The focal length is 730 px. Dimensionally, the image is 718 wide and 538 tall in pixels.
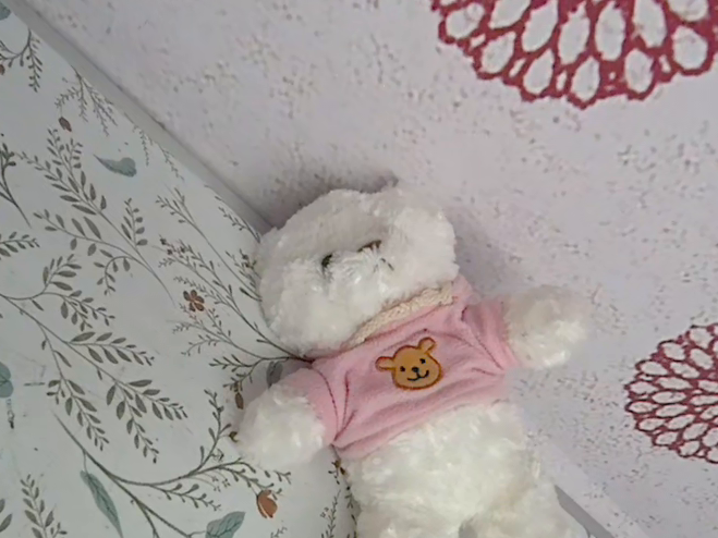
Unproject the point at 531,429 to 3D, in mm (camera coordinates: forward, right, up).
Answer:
(651, 153, -139)

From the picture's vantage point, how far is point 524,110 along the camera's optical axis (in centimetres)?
47.8

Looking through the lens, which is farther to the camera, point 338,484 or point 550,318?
point 338,484

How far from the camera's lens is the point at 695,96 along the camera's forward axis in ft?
1.477

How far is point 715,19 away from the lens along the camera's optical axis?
424mm

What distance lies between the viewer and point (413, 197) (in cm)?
48.5

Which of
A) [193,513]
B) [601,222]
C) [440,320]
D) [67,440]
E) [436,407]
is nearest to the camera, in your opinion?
[67,440]

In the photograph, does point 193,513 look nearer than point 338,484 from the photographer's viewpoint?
Yes

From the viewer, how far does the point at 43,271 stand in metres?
0.390

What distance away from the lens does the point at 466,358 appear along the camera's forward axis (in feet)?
1.457

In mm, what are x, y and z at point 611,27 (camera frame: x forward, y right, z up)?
(438, 139, 122)

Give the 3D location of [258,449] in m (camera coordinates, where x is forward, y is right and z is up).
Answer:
(0.405, -0.058, -0.098)

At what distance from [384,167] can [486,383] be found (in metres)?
0.162

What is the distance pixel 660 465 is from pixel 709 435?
54 millimetres

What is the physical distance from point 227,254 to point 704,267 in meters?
0.327

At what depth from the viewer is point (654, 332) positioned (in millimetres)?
561

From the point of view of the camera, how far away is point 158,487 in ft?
1.237

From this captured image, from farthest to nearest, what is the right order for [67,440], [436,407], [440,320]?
[440,320], [436,407], [67,440]

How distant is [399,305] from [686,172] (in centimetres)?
19.9

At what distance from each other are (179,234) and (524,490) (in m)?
0.261

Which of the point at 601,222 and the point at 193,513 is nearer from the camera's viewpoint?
the point at 193,513

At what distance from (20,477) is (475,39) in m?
0.338

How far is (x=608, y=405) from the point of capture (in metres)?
0.616
